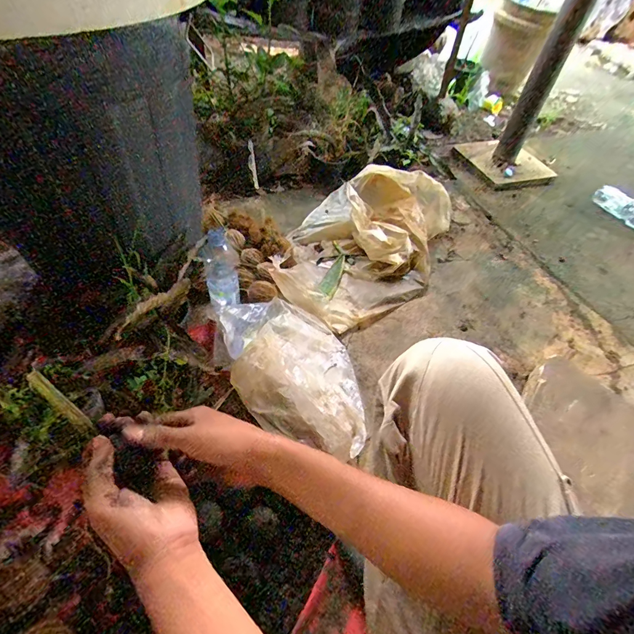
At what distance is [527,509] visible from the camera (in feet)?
1.099

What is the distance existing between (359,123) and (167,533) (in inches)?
49.39

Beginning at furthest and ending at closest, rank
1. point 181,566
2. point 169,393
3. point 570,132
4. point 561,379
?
point 570,132 → point 561,379 → point 169,393 → point 181,566

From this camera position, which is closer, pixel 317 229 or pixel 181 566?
pixel 181 566

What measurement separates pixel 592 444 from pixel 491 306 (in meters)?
0.395

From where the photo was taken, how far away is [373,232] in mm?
973

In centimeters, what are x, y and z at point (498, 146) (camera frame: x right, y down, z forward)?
(68.4, -64.4, 137.3)

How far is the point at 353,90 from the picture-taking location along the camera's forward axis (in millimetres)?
1142

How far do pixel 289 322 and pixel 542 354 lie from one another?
0.613 metres

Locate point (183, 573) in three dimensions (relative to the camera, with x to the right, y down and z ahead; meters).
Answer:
(-0.100, 0.192, 0.272)

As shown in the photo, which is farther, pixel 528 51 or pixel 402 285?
pixel 528 51

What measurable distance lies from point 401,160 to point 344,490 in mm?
1195

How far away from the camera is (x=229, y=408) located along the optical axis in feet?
2.369

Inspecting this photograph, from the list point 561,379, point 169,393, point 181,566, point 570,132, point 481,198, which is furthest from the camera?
point 570,132

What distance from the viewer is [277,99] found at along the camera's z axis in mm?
1151

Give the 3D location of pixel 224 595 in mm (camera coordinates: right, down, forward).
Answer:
(-72, 215, 281)

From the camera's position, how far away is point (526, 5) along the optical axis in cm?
169.0

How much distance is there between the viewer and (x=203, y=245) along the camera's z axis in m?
0.777

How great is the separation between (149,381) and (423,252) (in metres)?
0.763

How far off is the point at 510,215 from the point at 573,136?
0.974 m

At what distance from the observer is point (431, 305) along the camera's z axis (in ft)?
3.111

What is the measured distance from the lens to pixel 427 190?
1094 millimetres
